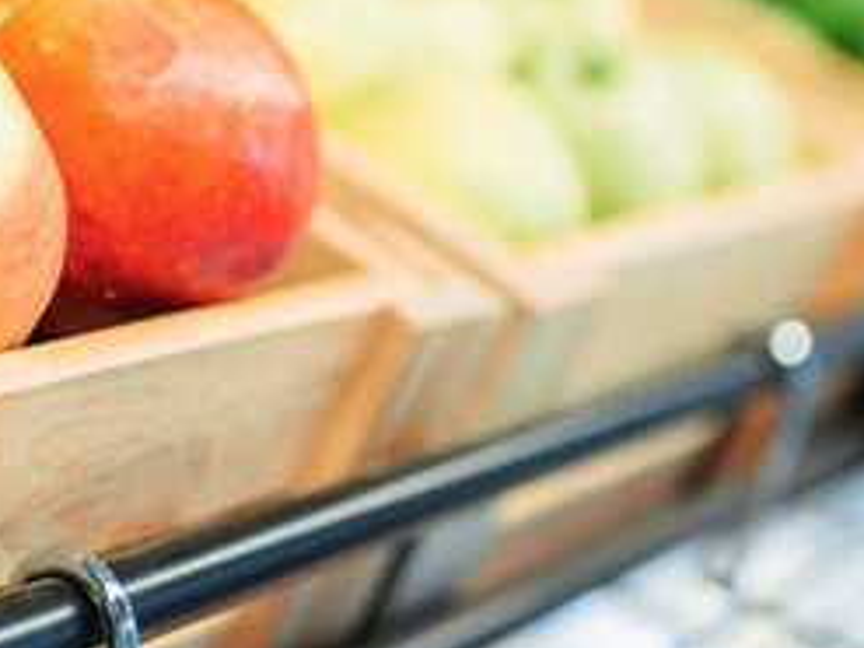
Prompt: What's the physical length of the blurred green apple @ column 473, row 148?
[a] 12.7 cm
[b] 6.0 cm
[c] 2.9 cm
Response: b

